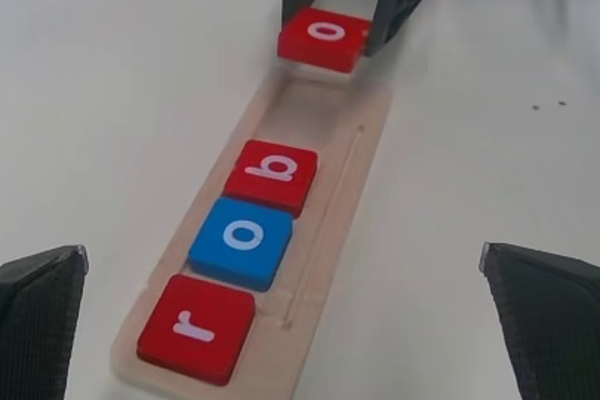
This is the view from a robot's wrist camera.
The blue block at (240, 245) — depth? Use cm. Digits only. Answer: 20.4
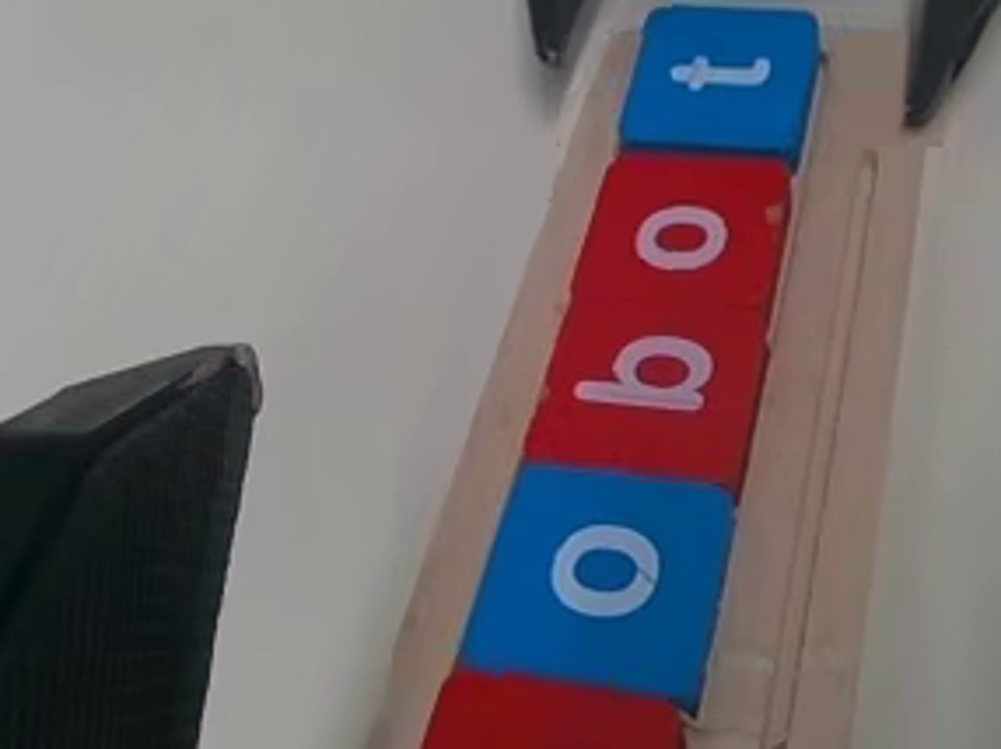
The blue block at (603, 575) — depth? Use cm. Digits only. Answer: 18.0
